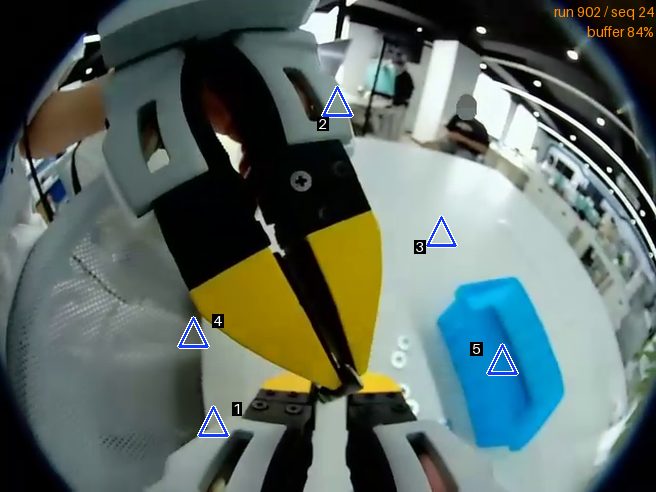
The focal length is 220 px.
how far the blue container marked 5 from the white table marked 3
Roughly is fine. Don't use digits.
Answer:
twenty-three centimetres
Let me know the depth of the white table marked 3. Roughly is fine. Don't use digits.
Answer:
thirty-three centimetres
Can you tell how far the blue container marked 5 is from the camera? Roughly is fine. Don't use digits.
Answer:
eighteen centimetres
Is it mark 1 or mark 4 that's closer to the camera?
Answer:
mark 1
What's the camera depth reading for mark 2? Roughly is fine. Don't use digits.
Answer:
six centimetres
